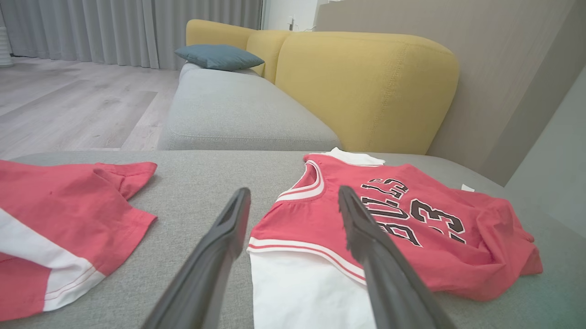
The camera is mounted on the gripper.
the yellow backrest cushion at <366, 86> z distance from camera - 2.3 feet
the blue pillow at <218, 55> z distance from camera - 4.9 feet
the spot at <102, 85> camera range - 6.4 feet
measured depth of the spot at <294, 84> - 4.1 feet
the spot at <491, 38> distance to camera - 2.1 feet
distance the yellow backrest cushion at <366, 86> to the blue pillow at <218, 55> - 4.0 feet
